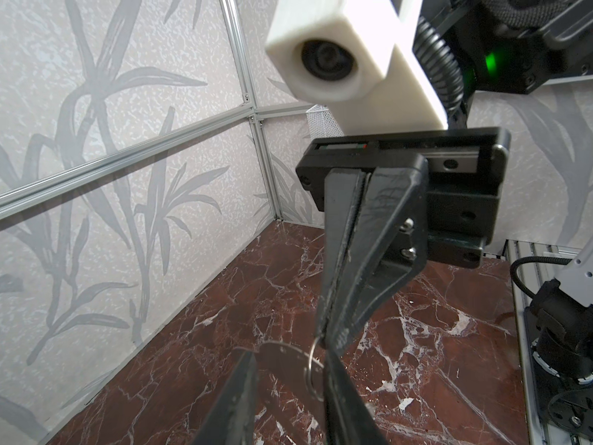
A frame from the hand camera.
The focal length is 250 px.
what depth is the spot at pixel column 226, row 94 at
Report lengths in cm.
It's roughly 76 cm from the lens.
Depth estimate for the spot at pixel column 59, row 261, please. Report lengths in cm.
I'd say 47 cm.
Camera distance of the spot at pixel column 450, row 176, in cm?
The camera is 12 cm from the spot at pixel column 450, row 176.
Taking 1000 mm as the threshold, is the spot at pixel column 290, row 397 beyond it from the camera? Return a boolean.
false
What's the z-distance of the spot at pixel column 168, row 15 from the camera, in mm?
That's 589 mm.
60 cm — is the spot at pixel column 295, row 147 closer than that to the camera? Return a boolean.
false
